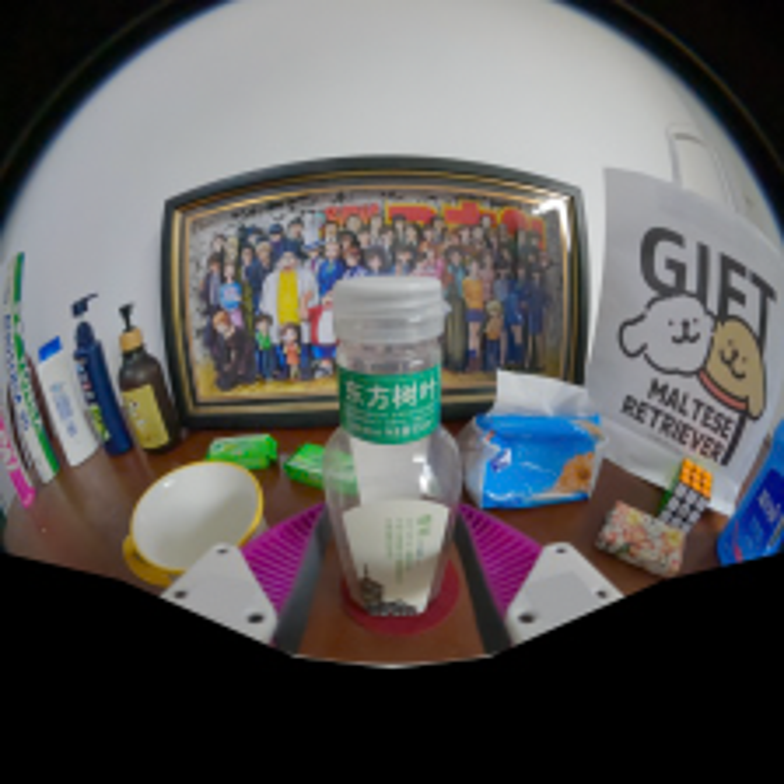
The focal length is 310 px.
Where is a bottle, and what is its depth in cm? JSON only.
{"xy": [393, 477], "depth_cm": 10.8}
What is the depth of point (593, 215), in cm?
37.2
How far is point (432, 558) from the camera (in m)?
0.130
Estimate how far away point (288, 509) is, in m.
0.264
